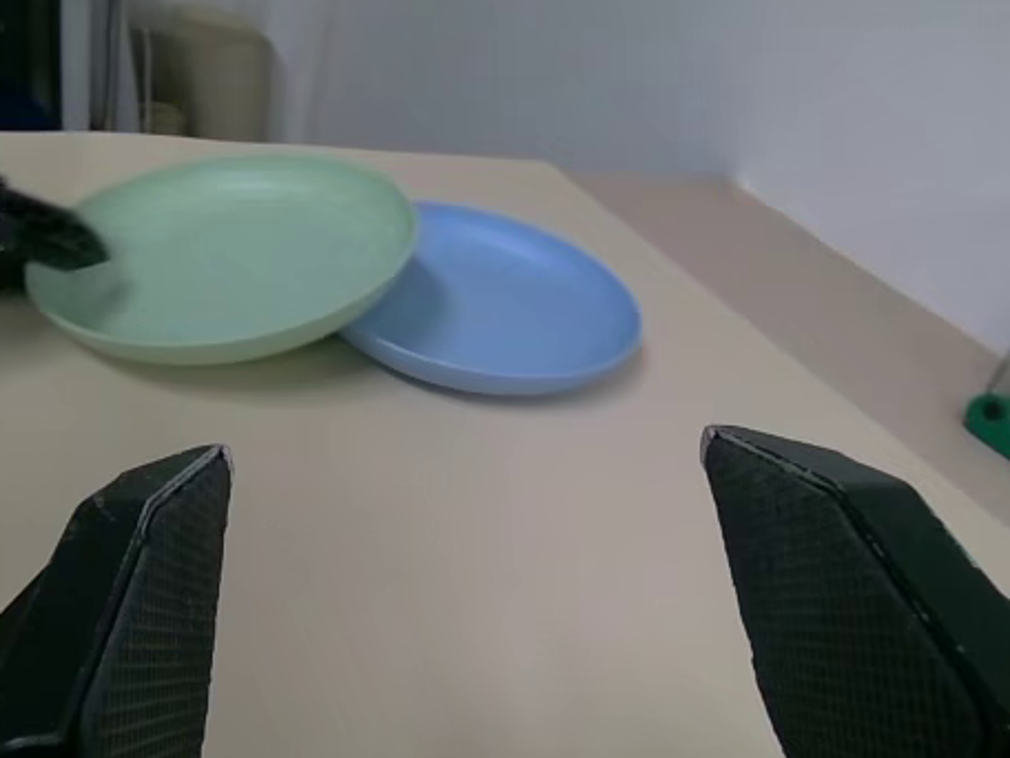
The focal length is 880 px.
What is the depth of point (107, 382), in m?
0.387
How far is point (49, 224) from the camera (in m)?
0.397
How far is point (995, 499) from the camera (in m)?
0.450
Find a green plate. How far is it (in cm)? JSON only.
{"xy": [249, 258], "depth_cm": 47.8}
